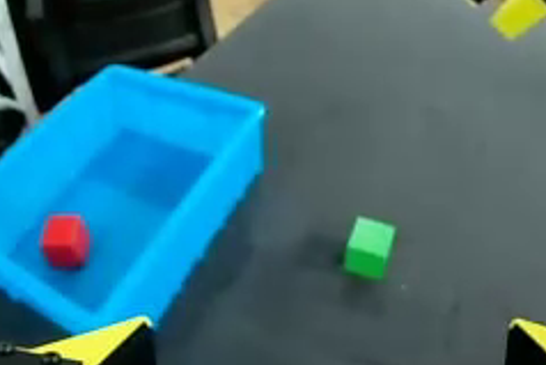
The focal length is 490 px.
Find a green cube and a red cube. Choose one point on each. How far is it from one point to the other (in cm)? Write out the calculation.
Green cube: pixel (368, 251), depth ≈ 34.1 cm
Red cube: pixel (67, 239), depth ≈ 31.7 cm
Offset in the image plane ≈ 22.1 cm
Depth offset = 34.1 - 31.7 = 2.4 cm
Total distance = √(offset in the image plane² + depth offset²) = √(22.1² + 2.4²) = 22.2 cm
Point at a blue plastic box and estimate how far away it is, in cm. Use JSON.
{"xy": [143, 154], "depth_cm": 43.6}
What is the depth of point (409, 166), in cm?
45.9
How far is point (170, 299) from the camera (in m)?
0.320
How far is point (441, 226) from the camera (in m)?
0.402
